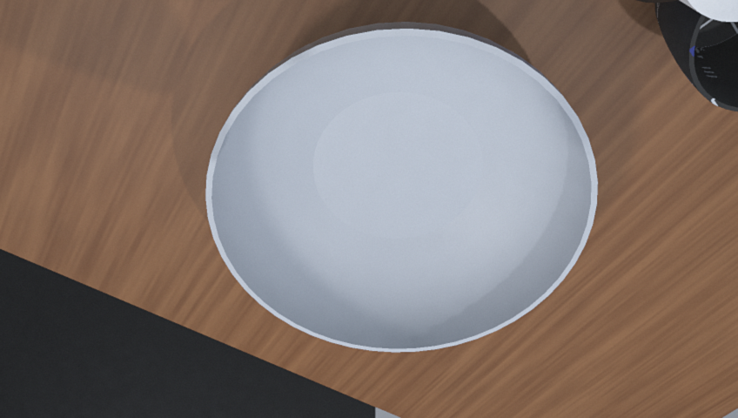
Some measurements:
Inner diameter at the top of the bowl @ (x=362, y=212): 165 mm
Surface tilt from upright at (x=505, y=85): 51°
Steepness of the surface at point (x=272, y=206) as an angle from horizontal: 31°
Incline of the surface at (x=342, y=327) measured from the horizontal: 81°
